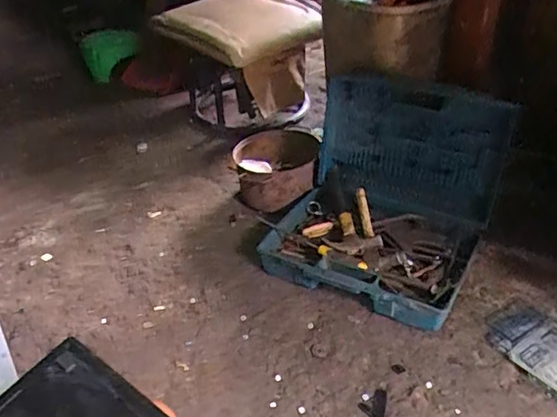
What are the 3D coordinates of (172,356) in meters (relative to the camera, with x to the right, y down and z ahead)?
(-0.197, 0.276, 1.004)

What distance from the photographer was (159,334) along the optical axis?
1069 millimetres

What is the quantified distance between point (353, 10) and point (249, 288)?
2.024ft

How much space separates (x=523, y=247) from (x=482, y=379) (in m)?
0.333

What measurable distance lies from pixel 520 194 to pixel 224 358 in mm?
708

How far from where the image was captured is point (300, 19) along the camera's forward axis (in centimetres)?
143.7

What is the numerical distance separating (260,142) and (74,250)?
0.520 metres

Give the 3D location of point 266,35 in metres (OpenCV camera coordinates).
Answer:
(-0.032, -0.443, 1.380)

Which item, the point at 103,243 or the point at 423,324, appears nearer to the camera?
the point at 423,324

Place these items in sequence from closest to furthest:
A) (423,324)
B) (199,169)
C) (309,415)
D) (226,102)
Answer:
(309,415), (423,324), (199,169), (226,102)

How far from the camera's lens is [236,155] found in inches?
54.01

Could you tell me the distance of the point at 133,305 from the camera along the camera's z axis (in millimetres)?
1105

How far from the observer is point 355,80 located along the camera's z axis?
1.161 meters

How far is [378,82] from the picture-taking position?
1178 millimetres

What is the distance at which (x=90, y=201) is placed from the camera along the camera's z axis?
1.388 metres

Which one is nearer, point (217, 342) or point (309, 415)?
point (309, 415)

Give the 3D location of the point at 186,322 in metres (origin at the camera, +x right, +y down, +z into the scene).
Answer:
(-0.188, 0.233, 1.097)

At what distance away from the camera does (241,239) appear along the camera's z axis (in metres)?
1.251

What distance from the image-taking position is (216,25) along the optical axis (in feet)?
4.317

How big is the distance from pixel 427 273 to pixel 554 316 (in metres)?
0.239

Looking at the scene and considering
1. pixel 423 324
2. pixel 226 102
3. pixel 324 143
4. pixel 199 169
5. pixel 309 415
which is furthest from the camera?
pixel 226 102

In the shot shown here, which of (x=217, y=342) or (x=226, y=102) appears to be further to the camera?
(x=226, y=102)

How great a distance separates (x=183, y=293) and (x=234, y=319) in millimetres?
129
